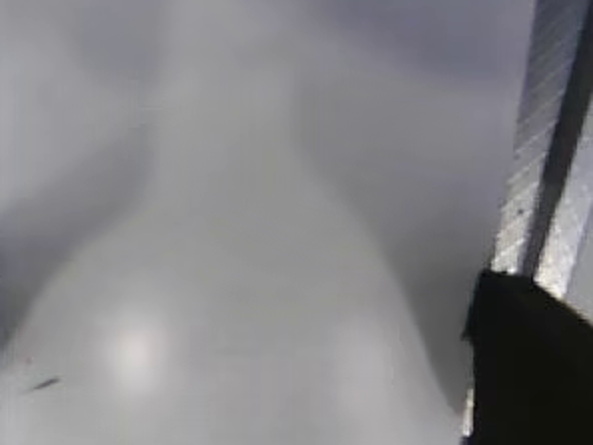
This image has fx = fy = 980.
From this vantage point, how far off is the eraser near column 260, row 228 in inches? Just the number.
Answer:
5.0
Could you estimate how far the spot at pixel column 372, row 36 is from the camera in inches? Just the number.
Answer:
4.6
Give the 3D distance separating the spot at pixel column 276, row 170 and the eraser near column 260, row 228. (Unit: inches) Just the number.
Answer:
0.3
